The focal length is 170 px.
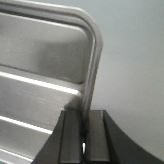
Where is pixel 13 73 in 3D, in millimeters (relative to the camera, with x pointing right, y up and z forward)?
(-50, 6, 123)

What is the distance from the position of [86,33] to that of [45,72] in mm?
40

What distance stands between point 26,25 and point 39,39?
0.013m

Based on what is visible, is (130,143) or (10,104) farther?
(10,104)

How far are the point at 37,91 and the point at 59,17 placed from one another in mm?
54

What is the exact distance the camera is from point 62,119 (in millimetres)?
100

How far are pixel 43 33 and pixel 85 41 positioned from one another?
27mm

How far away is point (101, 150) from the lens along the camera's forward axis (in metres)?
0.079

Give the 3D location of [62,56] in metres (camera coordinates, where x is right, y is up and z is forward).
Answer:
(-0.012, 0.016, 0.108)

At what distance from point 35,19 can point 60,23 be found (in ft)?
0.055

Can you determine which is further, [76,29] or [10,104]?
[10,104]

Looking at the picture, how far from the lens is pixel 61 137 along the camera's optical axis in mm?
84

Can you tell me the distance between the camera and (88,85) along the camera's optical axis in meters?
0.109

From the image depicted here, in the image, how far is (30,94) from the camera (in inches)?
4.85

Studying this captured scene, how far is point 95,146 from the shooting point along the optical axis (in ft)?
0.264

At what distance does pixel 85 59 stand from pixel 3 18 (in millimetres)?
60

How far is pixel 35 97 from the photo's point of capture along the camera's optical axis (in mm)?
123

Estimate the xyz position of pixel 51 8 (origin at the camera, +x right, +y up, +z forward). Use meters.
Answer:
(-0.017, 0.042, 0.095)

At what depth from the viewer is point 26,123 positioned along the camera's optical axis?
133 millimetres

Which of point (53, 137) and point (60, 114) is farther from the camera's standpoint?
point (60, 114)

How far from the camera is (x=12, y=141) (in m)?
0.139
